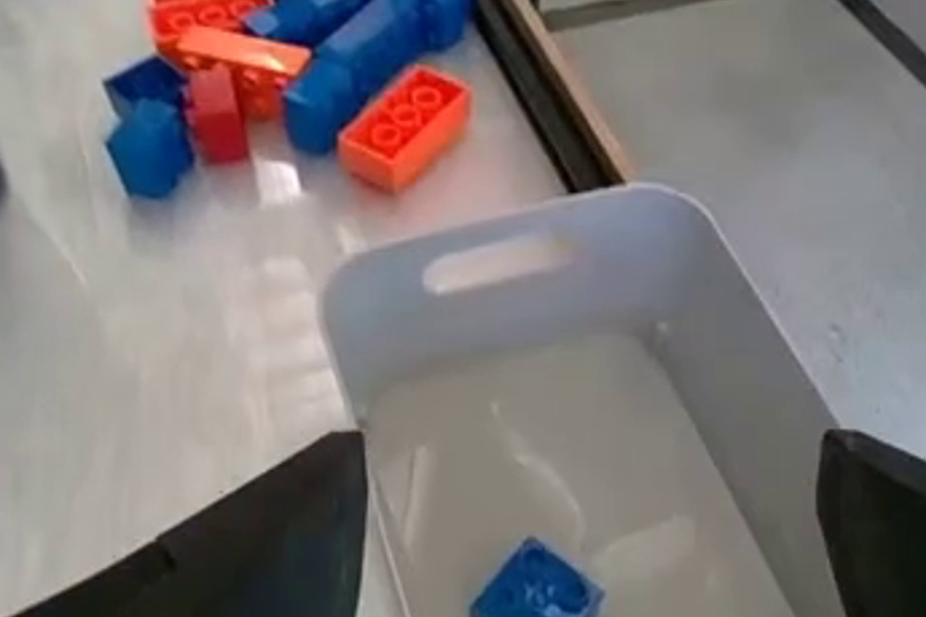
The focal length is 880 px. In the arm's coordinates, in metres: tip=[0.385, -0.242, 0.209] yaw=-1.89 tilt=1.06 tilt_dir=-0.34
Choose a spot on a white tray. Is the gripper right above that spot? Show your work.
White tray: pixel (731, 387)
Going straight down, the gripper lands: below the image
Error right in the image ≈ 0.076 m
Error up in the image ≈ 0.126 m
Image right, in the arm's axes = (cos(yaw), sin(yaw)) = (cos(-1.89), sin(-1.89)) = (-0.314, -0.949)
Image up, in the arm's axes = (-sin(yaw), cos(yaw)) = (0.949, -0.314)
Move = error right * image right + error up * image up = 0.076 * (-0.314, -0.949) + 0.126 * (0.949, -0.314) = (0.096, -0.112) m
Goal = tip + move = (0.385, -0.242) + (0.096, -0.112) = (0.481, -0.354) m
Distance to move = sqrt(0.096^2 + (-0.112)^2) = 0.148 m
Lined up (within 0.02 m)? 0.148 >= 0.02, so no
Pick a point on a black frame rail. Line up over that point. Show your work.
Black frame rail: pixel (548, 89)
Going straight down, the gripper lands: below the image
Error right in the image ≈ 0.020 m
Error up in the image ≈ 0.326 m
Image right, in the arm's axes = (cos(yaw), sin(yaw)) = (cos(-1.89), sin(-1.89)) = (-0.314, -0.949)
Image up, in the arm's axes = (-sin(yaw), cos(yaw)) = (0.949, -0.314)
Move = error right * image right + error up * image up = 0.020 * (-0.314, -0.949) + 0.326 * (0.949, -0.314) = (0.303, -0.121) m
Goal = tip + move = (0.385, -0.242) + (0.303, -0.121) = (0.688, -0.363) m
Distance to move = sqrt(0.303^2 + (-0.121)^2) = 0.326 m
Lined up already (within 0.02 m)? 0.326 >= 0.02, so no
